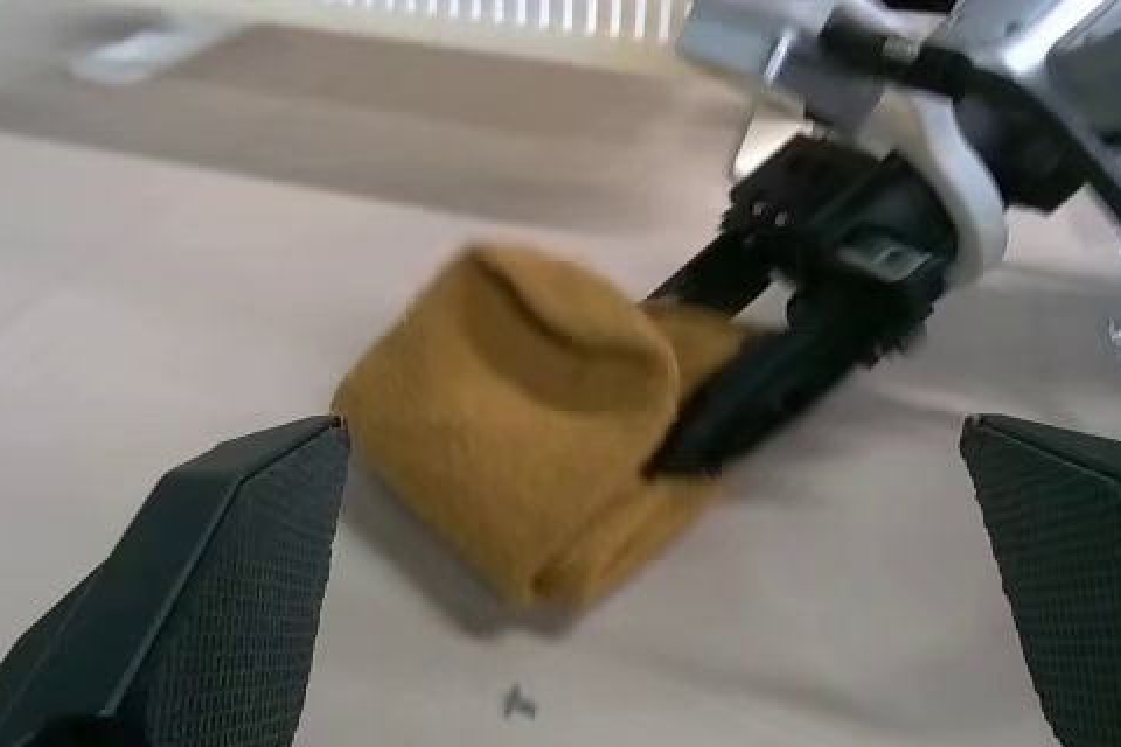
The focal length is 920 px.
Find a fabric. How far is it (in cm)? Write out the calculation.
Pixel: (512, 407)
Edge pixels: (436, 281), (685, 524)
Size in pixels = sqrt((685 - 436)^2 + (524 - 281)^2) = 348 px
True size: about 8.8 cm
Depth = focal length * true size / size in pixels = 920 * 8.8 / 348 = 23.3 cm
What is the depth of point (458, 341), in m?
0.232
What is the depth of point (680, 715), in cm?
19.1
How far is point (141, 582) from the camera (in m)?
0.065
